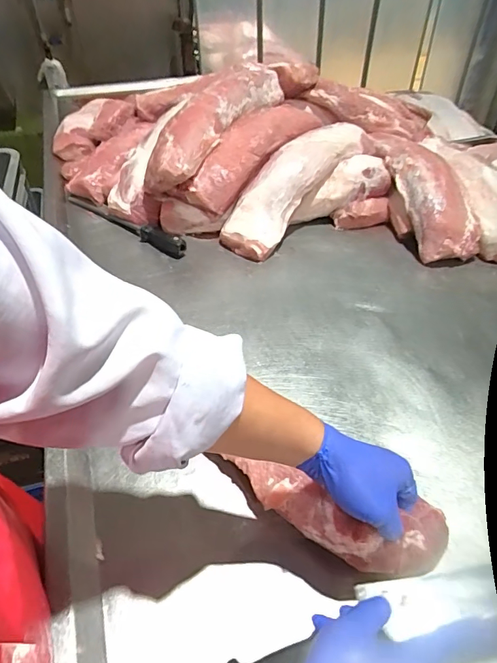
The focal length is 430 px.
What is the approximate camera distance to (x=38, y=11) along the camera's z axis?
84.26 inches

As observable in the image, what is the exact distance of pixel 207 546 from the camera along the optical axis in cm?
49.1

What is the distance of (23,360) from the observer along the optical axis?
28.3 centimetres

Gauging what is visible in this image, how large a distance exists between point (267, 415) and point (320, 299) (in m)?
0.491

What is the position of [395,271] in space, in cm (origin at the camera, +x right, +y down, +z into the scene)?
(31.1, -12.6, 91.0)

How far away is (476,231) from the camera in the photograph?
91.3 centimetres

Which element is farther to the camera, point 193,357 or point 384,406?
point 384,406

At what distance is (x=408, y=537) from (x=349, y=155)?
862 mm

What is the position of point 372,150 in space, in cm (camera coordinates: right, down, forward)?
(30.2, -44.0, 105.1)

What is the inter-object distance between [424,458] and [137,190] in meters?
0.811

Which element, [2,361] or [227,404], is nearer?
[2,361]

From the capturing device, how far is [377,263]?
0.939 meters

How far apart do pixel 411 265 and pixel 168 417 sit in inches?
29.93

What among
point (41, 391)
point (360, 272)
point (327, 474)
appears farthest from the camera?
point (360, 272)

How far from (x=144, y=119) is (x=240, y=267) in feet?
2.091

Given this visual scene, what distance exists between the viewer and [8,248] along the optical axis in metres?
0.265

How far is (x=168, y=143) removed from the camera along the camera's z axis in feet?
3.021

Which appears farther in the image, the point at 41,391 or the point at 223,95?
the point at 223,95

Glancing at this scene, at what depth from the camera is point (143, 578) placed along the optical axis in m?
0.467

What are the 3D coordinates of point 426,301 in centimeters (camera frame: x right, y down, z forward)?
(34.3, -5.8, 83.0)

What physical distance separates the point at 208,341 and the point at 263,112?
34.66 inches

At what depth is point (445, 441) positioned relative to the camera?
589 mm

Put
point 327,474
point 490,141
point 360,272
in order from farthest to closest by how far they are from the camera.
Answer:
point 490,141 > point 360,272 > point 327,474
